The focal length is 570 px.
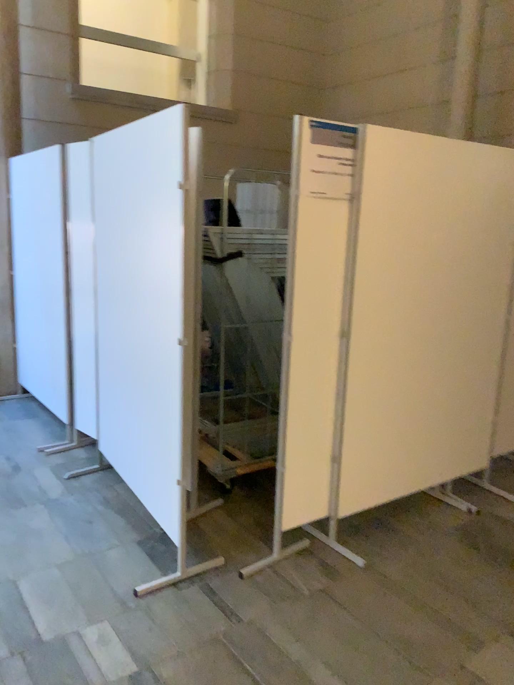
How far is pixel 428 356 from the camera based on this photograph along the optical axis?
2.93 meters

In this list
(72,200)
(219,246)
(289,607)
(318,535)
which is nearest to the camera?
(289,607)

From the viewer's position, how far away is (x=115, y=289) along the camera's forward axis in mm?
2914

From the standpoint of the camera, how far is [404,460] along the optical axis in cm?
300

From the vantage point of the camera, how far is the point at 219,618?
2209 millimetres

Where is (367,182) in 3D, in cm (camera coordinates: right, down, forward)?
(48, -67, 248)

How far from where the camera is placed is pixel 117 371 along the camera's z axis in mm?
3008

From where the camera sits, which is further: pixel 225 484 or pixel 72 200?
pixel 72 200

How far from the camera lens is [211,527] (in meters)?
2.84

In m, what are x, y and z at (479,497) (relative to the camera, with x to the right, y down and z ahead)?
(1.28, 0.93, 3.25)

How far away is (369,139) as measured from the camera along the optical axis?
2.45m

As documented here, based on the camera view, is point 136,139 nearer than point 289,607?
No

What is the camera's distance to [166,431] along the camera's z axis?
8.45 ft

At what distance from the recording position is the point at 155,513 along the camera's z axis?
8.99 feet

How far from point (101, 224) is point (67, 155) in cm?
72

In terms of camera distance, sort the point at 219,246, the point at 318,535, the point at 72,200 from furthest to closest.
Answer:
the point at 72,200 > the point at 219,246 > the point at 318,535

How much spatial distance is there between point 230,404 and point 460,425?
1.46 m

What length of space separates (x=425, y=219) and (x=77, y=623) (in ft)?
7.53

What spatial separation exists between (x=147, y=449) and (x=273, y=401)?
0.88 m

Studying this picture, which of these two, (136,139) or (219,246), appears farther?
(219,246)

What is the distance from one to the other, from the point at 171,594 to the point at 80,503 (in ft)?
3.04

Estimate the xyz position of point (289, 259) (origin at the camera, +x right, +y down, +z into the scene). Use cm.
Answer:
(14, -32, 240)

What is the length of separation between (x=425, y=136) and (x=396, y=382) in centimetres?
118
